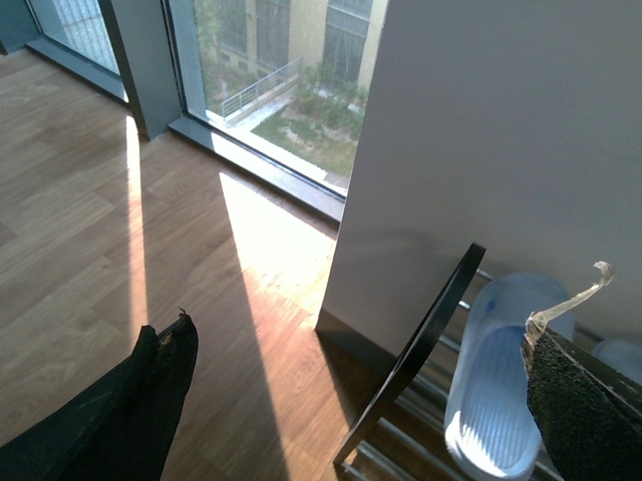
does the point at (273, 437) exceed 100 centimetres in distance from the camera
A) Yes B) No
B
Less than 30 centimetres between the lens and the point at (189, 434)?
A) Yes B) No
B
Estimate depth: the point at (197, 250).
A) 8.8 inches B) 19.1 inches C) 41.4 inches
C
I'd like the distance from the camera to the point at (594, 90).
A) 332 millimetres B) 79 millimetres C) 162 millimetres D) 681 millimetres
A
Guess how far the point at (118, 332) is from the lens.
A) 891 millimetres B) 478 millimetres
A
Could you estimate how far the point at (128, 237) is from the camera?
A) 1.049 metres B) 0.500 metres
A
